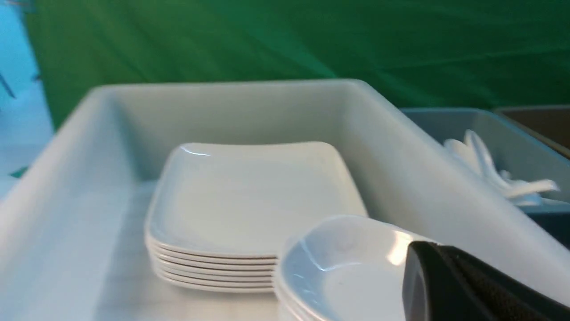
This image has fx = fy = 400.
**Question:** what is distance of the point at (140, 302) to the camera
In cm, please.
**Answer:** About 39.3 cm.

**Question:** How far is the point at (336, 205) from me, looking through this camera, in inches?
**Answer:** Depth: 18.3 in.

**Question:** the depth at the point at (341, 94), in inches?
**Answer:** 23.5 in from the camera.

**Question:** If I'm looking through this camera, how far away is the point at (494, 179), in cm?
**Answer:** Looks like 53.4 cm.

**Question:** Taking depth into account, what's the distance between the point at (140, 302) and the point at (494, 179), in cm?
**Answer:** It's about 45.5 cm.

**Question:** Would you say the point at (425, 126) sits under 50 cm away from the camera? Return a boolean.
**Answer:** False

